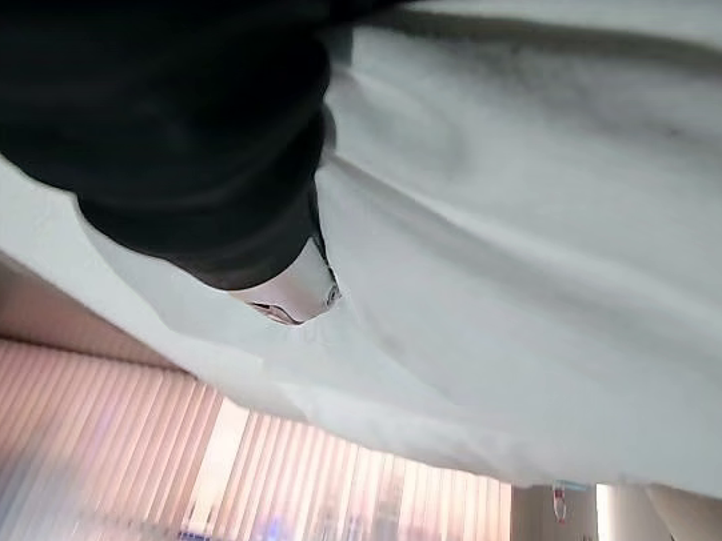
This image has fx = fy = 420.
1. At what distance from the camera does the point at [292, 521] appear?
I'd say 181.5 cm.
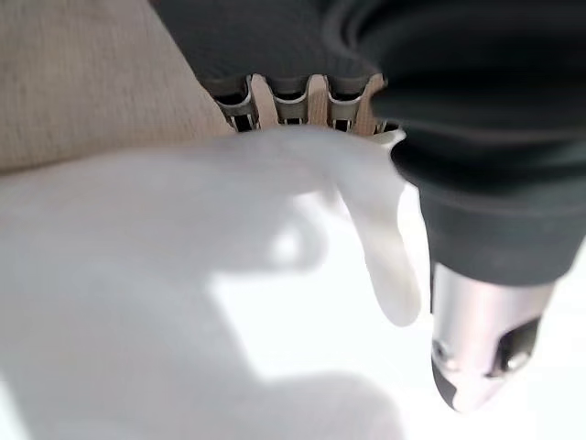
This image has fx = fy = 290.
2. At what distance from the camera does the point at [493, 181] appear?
I'd say 7.1 cm.
